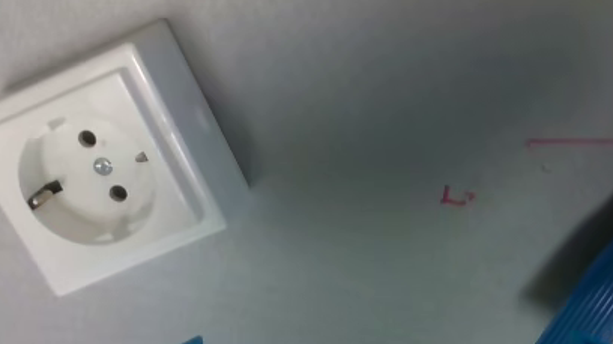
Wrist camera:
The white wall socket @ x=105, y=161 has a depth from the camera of 298 mm.
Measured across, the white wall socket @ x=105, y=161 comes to 74 mm.
